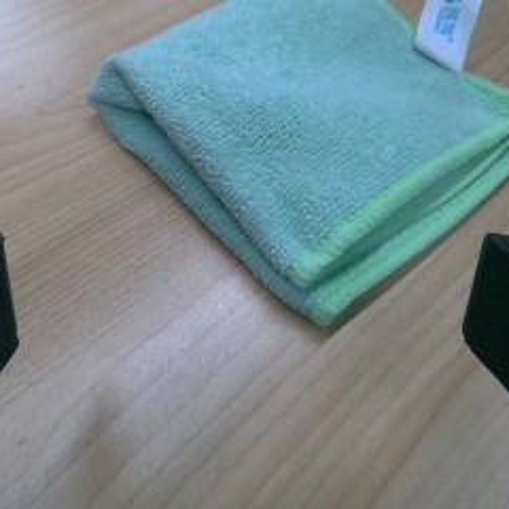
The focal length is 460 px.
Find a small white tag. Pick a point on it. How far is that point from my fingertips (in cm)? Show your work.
Where the fingertips would meet: at (230, 234), depth ≈ 10.8 cm
Small white tag: at (459, 26), depth ≈ 18.1 cm
Ahead = object depth - fingertip depth = 18.1 - 10.8 = 7.3 cm
Right of the fingertips ≈ 9.4 cm
Down from the fingertips ≈ -8.6 cm
Total distance = √(ahead² + right² + down²) = √(7.3² + 9.4² + (-8.6)²) = 14.7 cm
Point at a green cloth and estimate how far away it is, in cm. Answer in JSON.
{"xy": [329, 147], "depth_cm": 15.0}
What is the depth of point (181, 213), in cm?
16.6
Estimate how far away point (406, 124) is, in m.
0.160
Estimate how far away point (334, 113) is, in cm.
15.7
